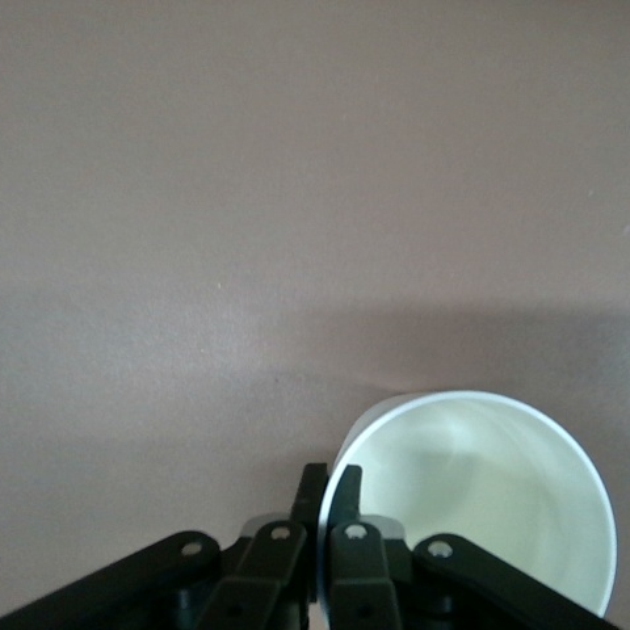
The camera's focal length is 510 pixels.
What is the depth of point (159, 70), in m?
0.22
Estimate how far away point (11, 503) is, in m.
0.21
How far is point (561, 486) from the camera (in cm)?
15.2
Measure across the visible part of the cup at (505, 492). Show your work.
Actual size ≈ 7.6 cm
Edge pixels: (344, 443), (615, 525)
Apparent size = √((615 − 344)² + (525 − 443)²) = 283 px
